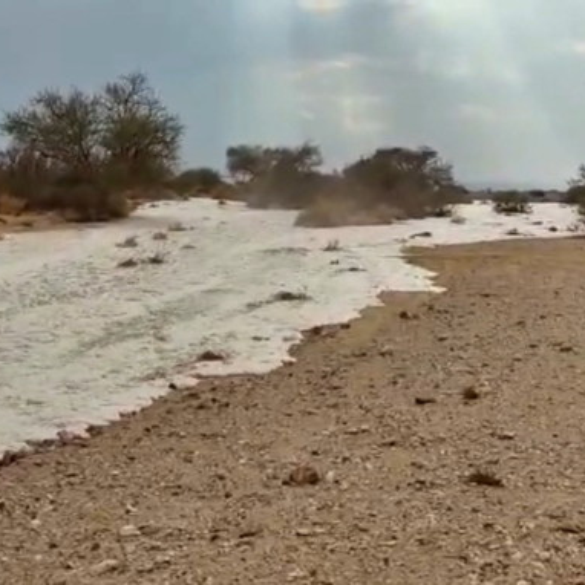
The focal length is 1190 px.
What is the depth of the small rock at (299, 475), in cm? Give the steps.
Opposite edges: (282, 481), (321, 479)
Real size ≈ 24.3 cm
Size in pixels = √((321 - 282)² + (481 - 479)²) = 39 px
Distance from the camera = focal length · real size / size in pixels = 1190 · 24.3 / 39 = 741.5 cm
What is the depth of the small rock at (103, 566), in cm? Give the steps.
Opposite edges: (91, 570), (119, 562)
Real size ≈ 14.4 cm
Size in pixels = √((119 - 91)² + (570 - 562)²) = 29 px
Distance from the camera = focal length · real size / size in pixels = 1190 · 14.4 / 29 = 590.9 cm
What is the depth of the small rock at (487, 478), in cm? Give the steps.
Opposite edges: (466, 476), (503, 481)
Real size ≈ 22.2 cm
Size in pixels = √((503 - 466)² + (481 - 476)²) = 37 px
Distance from the camera = focal length · real size / size in pixels = 1190 · 22.2 / 37 = 714.0 cm
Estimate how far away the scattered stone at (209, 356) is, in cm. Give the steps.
Opposite edges: (197, 356), (225, 356)
Real size ≈ 31.4 cm
Size in pixels = 225 - 197 = 28 px
Distance from the camera = focal length · real size / size in pixels = 1190 · 31.4 / 28 = 1334.5 cm
